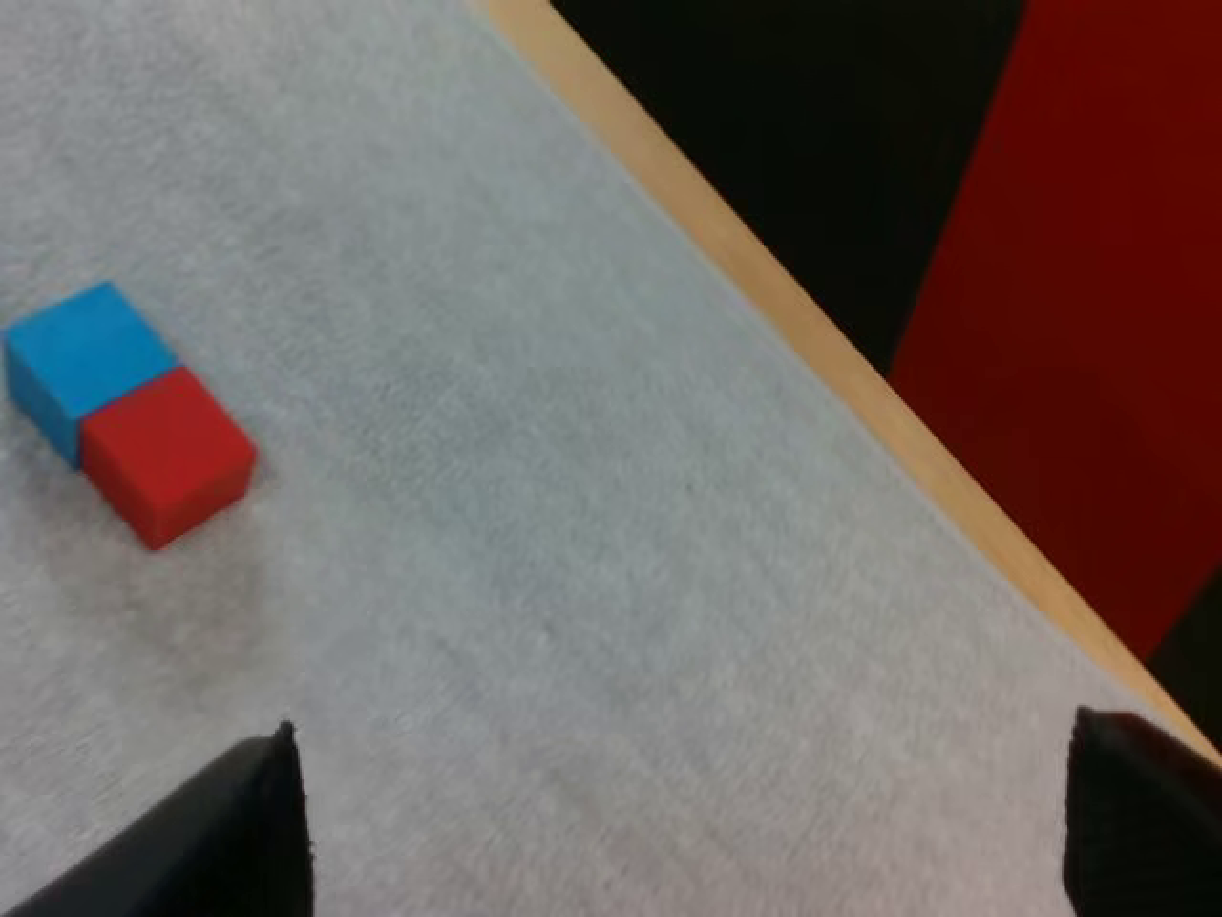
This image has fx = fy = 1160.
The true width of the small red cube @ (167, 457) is 5.0 centimetres.
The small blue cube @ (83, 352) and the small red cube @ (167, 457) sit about 4.4 centimetres from each other.
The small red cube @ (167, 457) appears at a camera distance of 37.2 centimetres.
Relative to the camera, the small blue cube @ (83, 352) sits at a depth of 37.6 centimetres.
